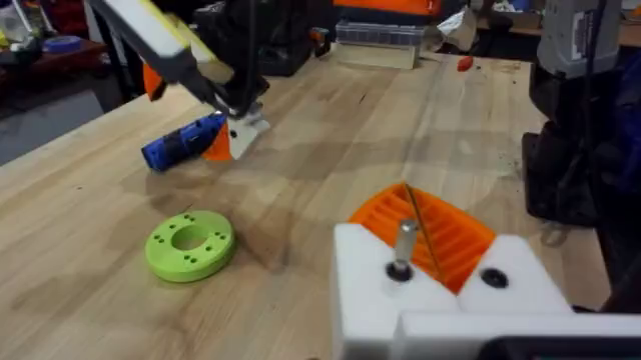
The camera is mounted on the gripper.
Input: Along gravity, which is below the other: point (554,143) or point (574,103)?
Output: Point (554,143)
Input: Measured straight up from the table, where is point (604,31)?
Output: Approximately 19.5 centimetres
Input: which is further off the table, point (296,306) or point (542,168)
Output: Point (542,168)
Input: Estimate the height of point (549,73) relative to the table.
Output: Approximately 14.8 centimetres
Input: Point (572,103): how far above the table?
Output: Approximately 12.1 centimetres
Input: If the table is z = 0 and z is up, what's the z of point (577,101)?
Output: Approximately 12.5 centimetres
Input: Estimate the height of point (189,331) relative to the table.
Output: Approximately 0.0 centimetres
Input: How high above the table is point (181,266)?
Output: Approximately 1.9 centimetres
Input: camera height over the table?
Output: Approximately 28.5 centimetres
